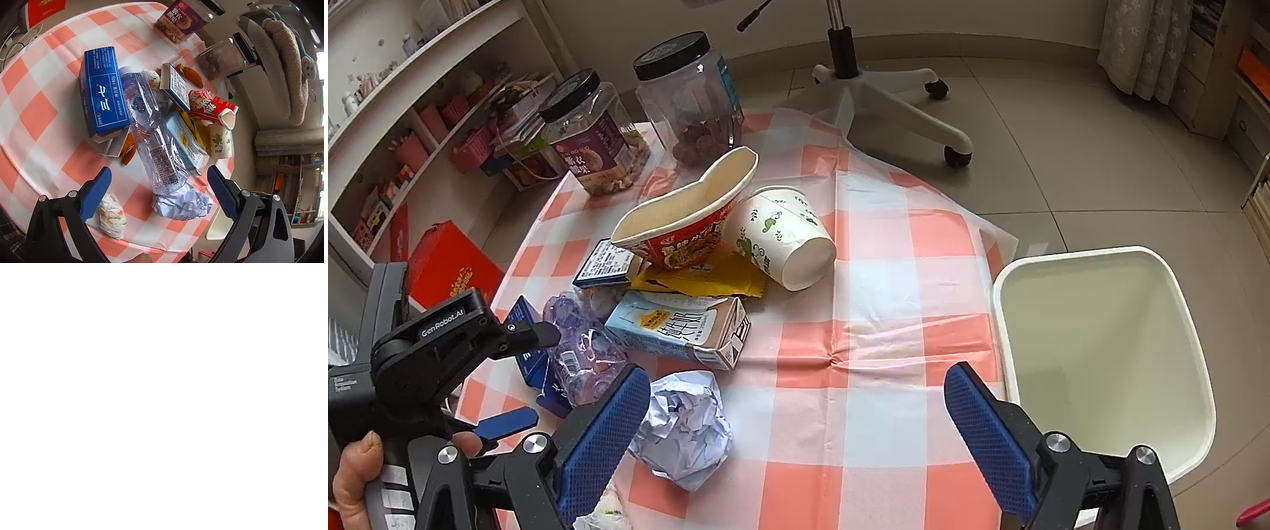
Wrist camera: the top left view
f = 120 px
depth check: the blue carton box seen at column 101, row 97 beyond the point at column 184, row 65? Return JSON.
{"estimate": false}

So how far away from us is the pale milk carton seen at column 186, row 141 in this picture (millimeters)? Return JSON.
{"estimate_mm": 216}

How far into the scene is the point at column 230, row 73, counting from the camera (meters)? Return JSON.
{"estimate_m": 0.285}

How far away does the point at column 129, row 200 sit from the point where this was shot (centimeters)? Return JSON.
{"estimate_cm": 17.8}

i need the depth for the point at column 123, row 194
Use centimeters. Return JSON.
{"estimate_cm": 17.4}

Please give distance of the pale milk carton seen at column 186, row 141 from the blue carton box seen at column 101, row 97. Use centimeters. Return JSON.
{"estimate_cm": 15.6}

